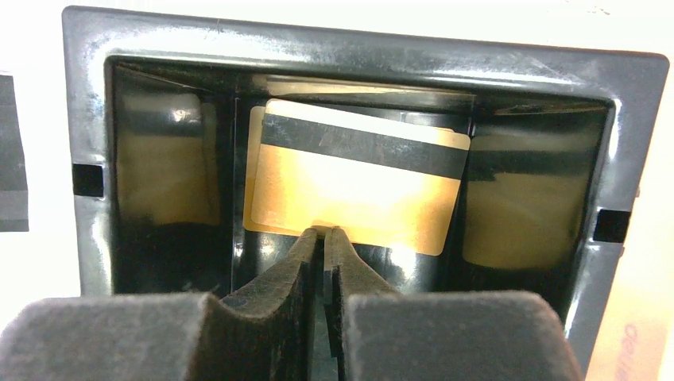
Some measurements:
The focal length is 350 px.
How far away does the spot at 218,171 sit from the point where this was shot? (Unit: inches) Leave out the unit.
5.0
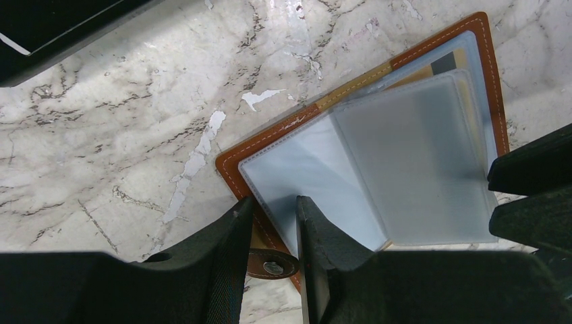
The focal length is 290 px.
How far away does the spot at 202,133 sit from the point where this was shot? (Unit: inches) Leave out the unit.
5.5
